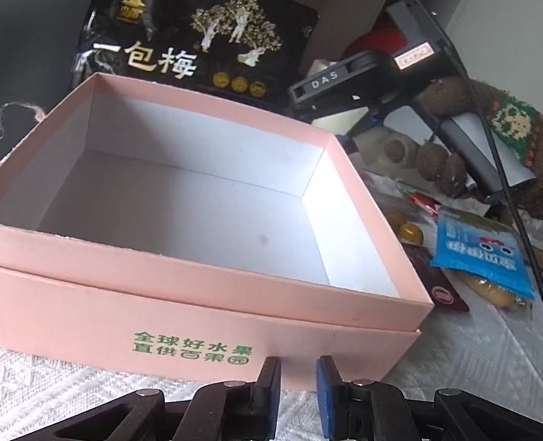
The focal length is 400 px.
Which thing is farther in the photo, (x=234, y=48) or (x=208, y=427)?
(x=234, y=48)

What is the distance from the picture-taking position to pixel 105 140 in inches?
11.56

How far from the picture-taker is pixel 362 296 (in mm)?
142

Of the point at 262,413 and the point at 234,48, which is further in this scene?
the point at 234,48

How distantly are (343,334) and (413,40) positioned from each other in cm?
24.5

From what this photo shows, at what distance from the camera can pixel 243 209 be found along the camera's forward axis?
297 millimetres

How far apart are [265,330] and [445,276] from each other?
23.0cm

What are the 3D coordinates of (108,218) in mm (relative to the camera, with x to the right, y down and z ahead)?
(-103, -3, 235)

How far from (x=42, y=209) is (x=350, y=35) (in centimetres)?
80.3

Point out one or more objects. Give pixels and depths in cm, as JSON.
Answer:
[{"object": "white cloth", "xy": [4, 396], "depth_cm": 12.1}]

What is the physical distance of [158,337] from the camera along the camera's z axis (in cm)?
14.0

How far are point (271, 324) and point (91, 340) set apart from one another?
7.3 cm

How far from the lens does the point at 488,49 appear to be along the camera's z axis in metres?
0.931

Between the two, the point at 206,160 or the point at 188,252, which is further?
the point at 206,160

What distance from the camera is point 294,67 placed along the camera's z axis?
1.368 feet

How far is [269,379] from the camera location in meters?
0.107

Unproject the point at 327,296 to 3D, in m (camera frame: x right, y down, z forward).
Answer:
(0.020, 0.027, 0.139)

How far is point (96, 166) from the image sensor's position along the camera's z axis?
279 millimetres
